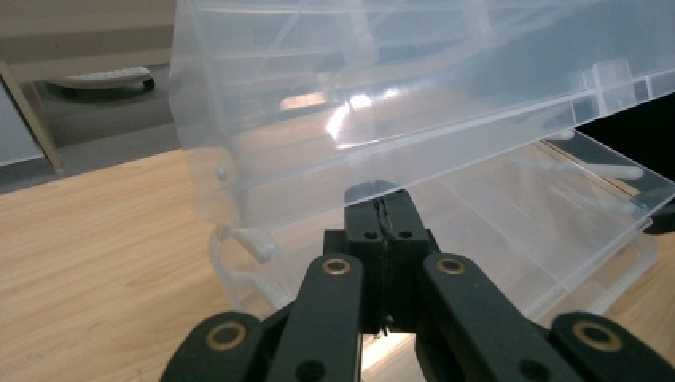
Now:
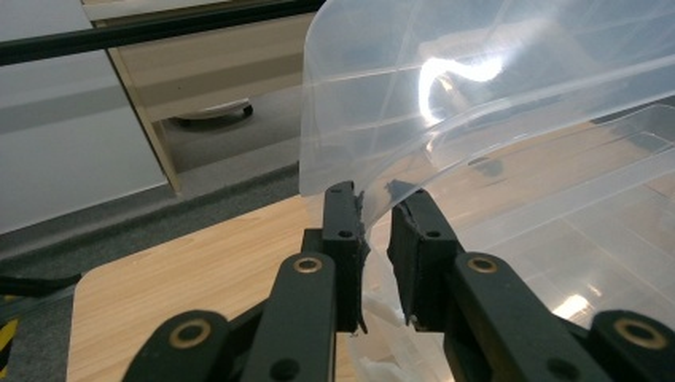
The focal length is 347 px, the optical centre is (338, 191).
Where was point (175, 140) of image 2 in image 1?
[56, 111]
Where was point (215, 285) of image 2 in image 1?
[83, 230]
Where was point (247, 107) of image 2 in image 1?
[148, 80]
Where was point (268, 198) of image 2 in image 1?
hidden
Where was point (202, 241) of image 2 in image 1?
[70, 188]
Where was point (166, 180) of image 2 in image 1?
[41, 154]
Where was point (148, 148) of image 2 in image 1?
[15, 114]
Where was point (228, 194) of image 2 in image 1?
hidden
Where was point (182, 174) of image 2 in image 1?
[64, 148]
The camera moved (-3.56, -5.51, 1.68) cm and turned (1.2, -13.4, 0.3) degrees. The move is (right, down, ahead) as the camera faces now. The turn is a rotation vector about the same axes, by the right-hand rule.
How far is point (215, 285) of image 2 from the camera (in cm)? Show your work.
In image 1: (83, 230)
Lens distortion: small
With the camera's turn undone = (83, 230) rotated by (-1.2, 13.4, -0.3) degrees = (191, 233)
Shift in y = 233 − 285 = -52 px
Pixels from centre = 233 − 191 = 42 px
Depth = (focal length × move down − pixels from centre × move ahead) ÷ shift = (347 × (-5.51) − 42 × 1.68) ÷ (-52) = (-1911.97 − 70.56) ÷ (-52) = -1982.53 ÷ (-52) = 38.1 cm
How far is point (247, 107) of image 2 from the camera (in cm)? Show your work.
In image 1: (148, 80)
Lens distortion: small
With the camera's turn undone = (148, 80) rotated by (-1.2, 13.4, -0.3) degrees = (243, 98)
Shift in y = 98 − 107 = -9 px, too small to triangulate
Depth ≈ 188.9 cm
